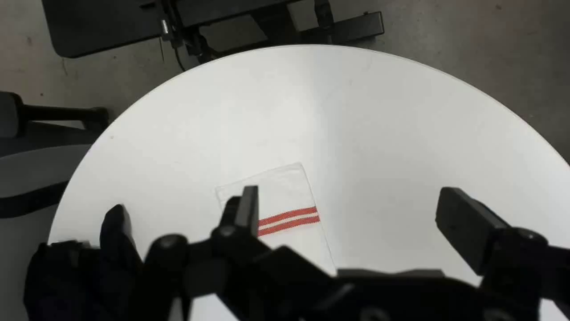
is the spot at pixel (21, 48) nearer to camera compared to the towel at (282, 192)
No
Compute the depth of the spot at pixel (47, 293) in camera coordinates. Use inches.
~20.3 in
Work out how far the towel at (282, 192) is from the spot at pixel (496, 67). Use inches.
~38.0 in
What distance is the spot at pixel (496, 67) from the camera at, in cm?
~106.5 cm
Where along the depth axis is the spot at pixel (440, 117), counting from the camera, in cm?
~44.0 cm
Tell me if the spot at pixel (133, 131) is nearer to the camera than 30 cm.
No
